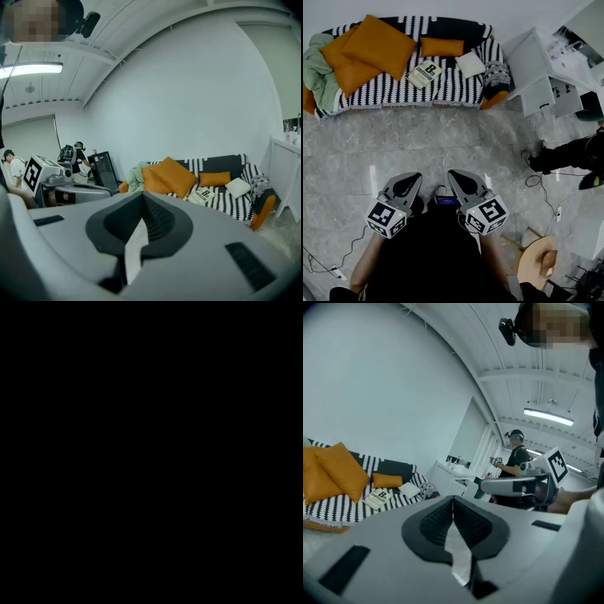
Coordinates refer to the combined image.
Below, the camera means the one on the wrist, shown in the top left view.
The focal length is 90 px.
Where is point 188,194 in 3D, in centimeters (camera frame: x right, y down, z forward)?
(43.0, 49.8, 91.3)

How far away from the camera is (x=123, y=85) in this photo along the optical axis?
58.18 inches

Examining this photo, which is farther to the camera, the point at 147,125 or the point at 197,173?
the point at 147,125

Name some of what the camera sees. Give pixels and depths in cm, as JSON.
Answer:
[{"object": "book", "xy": [205, 194], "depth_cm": 78.5}]

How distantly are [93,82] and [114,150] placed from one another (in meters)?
1.92

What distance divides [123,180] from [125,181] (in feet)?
3.39

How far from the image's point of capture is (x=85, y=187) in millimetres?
168

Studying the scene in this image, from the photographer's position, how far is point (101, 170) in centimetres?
178.2

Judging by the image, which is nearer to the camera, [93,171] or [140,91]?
[140,91]

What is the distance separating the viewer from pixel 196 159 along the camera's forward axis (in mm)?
1145

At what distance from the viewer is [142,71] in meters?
1.22

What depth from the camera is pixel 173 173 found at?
108.7cm

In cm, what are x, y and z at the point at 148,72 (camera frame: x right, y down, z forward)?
(-1.2, -126.9, 116.7)

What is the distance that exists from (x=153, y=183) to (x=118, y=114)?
152.5 centimetres

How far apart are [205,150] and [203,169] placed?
25.5cm

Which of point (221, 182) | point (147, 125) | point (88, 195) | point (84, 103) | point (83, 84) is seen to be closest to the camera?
point (88, 195)

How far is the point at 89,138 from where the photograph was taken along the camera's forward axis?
249.0cm

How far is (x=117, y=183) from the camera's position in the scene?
6.369 feet
